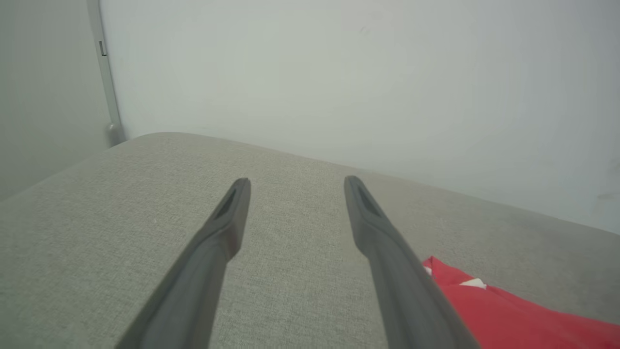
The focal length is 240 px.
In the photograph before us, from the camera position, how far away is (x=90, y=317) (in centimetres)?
16.9

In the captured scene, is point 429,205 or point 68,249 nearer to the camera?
point 68,249

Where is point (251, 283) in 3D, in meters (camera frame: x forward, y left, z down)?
(0.214, 0.053, 0.108)

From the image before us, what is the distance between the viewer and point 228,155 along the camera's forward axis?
42.9 cm

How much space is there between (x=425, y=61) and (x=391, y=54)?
77 millimetres

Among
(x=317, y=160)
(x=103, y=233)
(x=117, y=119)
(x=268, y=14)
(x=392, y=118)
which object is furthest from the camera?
(x=117, y=119)

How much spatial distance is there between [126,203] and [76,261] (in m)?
0.082

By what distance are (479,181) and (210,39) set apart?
78.7 cm

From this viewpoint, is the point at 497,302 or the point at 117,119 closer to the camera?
the point at 497,302

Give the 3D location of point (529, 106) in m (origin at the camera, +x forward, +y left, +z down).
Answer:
(0.536, -0.515, -0.137)

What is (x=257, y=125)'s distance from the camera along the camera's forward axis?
65.4 cm

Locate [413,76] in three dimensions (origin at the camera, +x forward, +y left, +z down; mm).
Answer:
(546, -241, -206)

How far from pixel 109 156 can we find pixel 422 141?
0.657 m

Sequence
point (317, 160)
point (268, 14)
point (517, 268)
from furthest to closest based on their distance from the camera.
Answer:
point (268, 14)
point (317, 160)
point (517, 268)

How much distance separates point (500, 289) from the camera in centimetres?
23.9

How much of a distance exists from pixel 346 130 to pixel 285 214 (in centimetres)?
37.8

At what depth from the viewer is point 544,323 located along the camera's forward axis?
0.673 feet

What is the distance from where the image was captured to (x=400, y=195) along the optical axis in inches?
15.83

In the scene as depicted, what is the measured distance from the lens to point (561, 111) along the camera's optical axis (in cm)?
52.9

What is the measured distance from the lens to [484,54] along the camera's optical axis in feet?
1.658

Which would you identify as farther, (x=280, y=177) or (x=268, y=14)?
(x=268, y=14)

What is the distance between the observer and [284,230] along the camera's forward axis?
10.89 inches

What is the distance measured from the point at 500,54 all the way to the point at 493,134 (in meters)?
0.186
